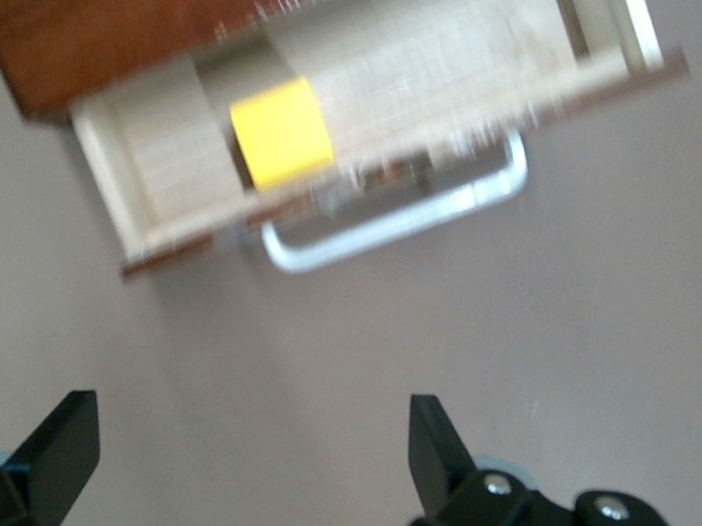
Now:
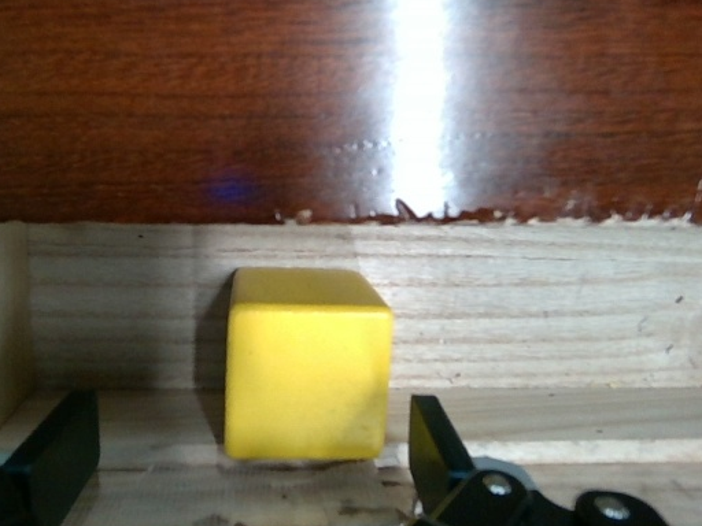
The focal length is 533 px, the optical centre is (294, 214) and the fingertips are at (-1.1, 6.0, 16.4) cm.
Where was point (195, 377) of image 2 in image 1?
[241, 182]
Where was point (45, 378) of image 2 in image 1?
[164, 213]
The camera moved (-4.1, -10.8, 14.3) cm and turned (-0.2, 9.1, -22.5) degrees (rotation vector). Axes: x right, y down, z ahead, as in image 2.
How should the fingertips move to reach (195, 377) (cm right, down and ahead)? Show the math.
In image 1: (241, 182)
Lens distortion: small
Corrected for the turn = (241, 182) rotated by (0.2, -9.1, 22.5) degrees = (173, 144)
Shift in y = 144 - 377 = -233 px
Pixels from centre = 144 - 214 = -70 px
Depth = (focal length · move down - pixels from centre · move ahead) / shift = (533 · (-10.8) - (-70) · 14.3) / (-233) = (-5756.4 - (-1001)) / (-233) = -4755.4 / (-233) = 20.4 cm
Right of the camera = (x - centre x) · depth / focal length = (195 - 294) · 20.4 / 533 = -3.8 cm
Down from the camera = (y - centre y) · depth / focal length = (377 - 214) · 20.4 / 533 = 6.2 cm
From the fingertips = (right, down, depth) - fingertips = (-3.8, 6.2, 20.4) - (-1.1, 6.0, 16.4) = (-2.7, 0.2, 4.0) cm
Would closing now pinch that exact spot? no
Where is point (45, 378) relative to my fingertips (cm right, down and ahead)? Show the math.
In image 1: (164, 213)
Lens distortion: small
Corrected for the turn = (164, 213) rotated by (0.2, -9.1, 22.5) degrees = (84, 142)
Shift in y = 142 - 378 = -236 px
Pixels from centre = 142 - 214 = -72 px
Depth = (focal length · move down - pixels from centre · move ahead) / shift = (533 · (-10.8) - (-72) · 14.3) / (-236) = (-5756.4 - (-1029.6)) / (-236) = -4726.8 / (-236) = 20.0 cm
Right of the camera = (x - centre x) · depth / focal length = (45 - 294) · 20.0 / 533 = -9.3 cm
Down from the camera = (y - centre y) · depth / focal length = (378 - 214) · 20.0 / 533 = 6.2 cm
From the fingertips = (right, down, depth) - fingertips = (-9.3, 6.2, 20.0) - (-1.1, 6.0, 16.4) = (-8.2, 0.2, 3.6) cm
Would closing now pinch that exact spot? no
